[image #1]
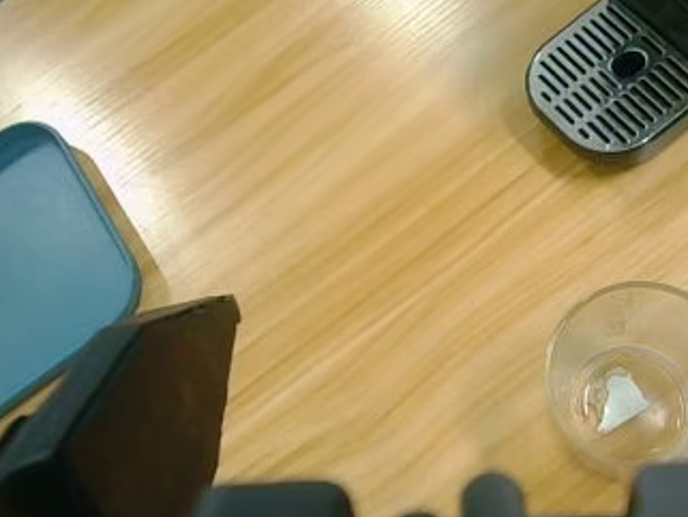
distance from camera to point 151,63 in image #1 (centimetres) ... 47.4
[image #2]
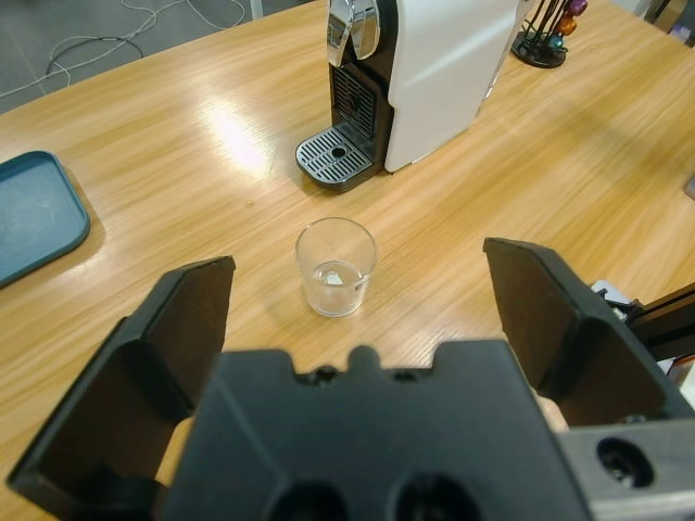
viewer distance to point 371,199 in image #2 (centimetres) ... 41.5
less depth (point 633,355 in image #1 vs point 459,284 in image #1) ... point 633,355 in image #1
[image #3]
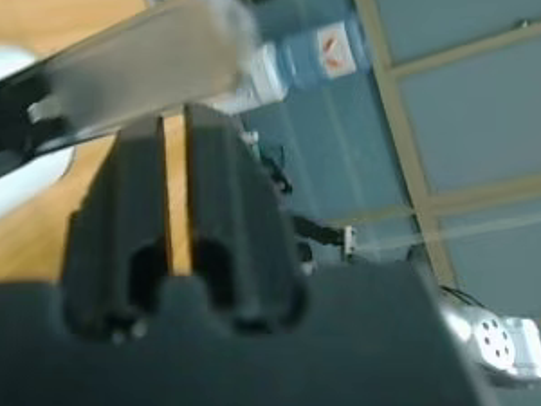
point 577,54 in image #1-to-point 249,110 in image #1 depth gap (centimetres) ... 8.9
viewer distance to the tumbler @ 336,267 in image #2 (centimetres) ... 36.0
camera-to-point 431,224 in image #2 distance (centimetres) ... 40.5
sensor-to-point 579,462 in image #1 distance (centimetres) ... 28.2
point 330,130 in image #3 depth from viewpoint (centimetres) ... 276.8
